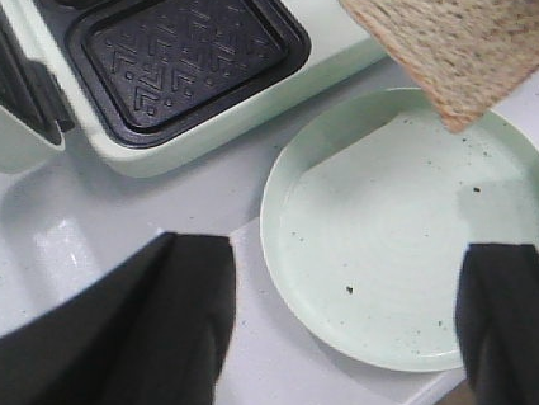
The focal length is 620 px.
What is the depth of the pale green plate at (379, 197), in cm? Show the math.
Actual span ≈ 18.5 cm
Edges: (300, 320), (512, 127)
Apparent span = √((512 - 300)² + (320 - 127)²) = 287 px
Depth = focal length × actual span / apparent span = 620 × 18.5 / 287 = 40.0 cm
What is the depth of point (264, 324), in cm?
36.9
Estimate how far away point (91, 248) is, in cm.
39.5
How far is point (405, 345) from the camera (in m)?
0.36
